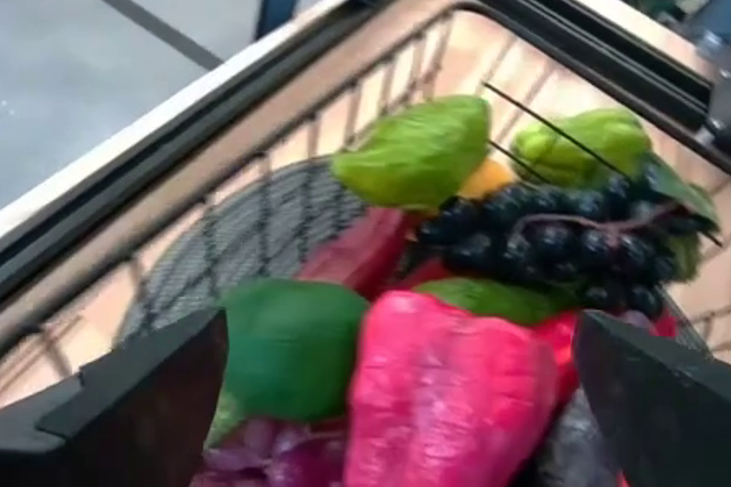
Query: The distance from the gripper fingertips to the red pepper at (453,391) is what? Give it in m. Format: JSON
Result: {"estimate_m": 0.046}
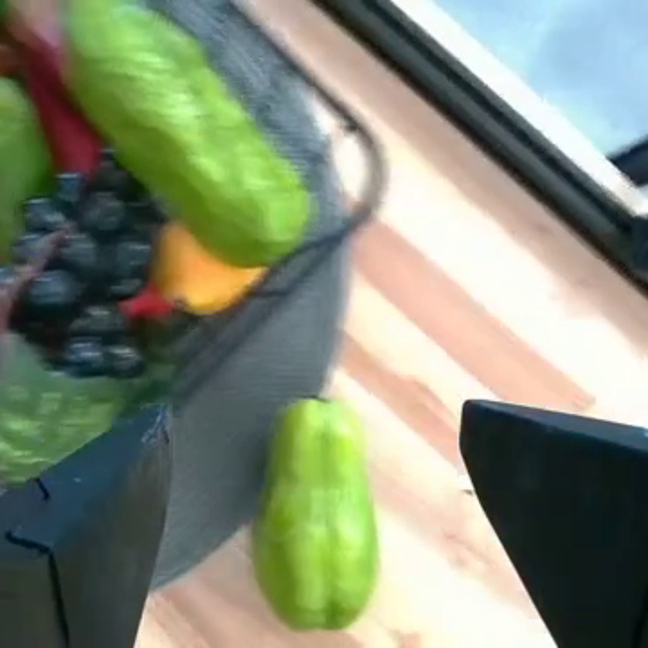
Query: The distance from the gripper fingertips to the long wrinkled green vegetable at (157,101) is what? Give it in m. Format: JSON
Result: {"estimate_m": 0.151}
